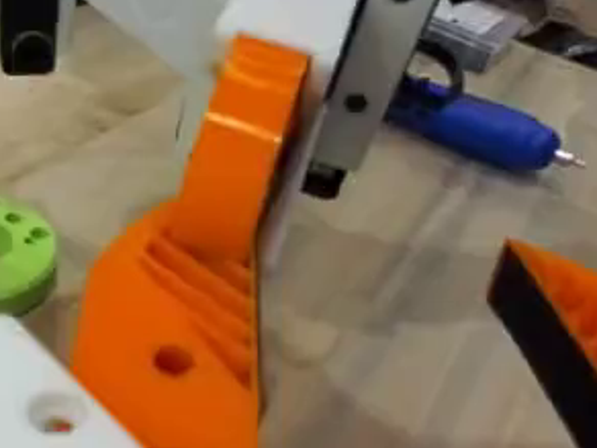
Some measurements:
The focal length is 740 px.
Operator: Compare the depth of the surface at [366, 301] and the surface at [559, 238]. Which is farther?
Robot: the surface at [559, 238]
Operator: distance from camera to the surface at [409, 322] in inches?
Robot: 18.2 in
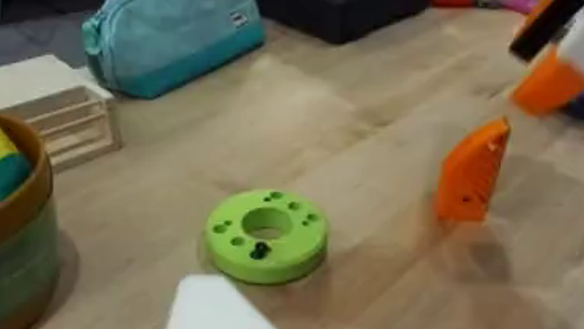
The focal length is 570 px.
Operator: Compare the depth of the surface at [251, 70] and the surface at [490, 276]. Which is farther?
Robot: the surface at [251, 70]
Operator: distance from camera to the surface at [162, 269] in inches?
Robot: 15.9 in
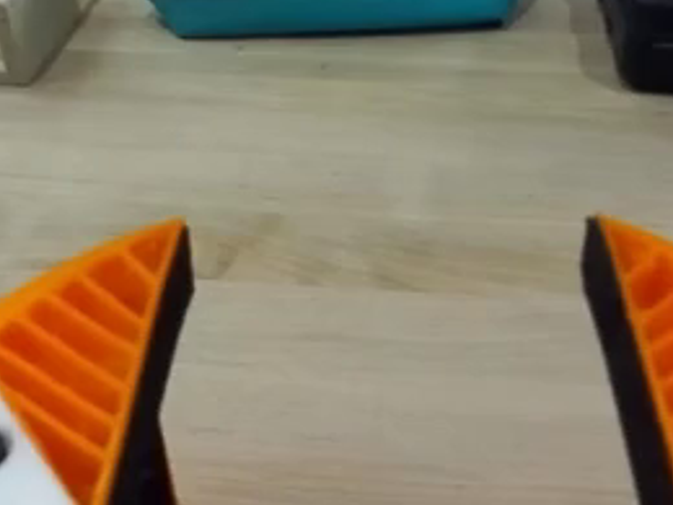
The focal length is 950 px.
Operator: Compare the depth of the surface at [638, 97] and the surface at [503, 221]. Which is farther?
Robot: the surface at [638, 97]
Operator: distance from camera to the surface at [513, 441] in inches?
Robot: 13.7 in
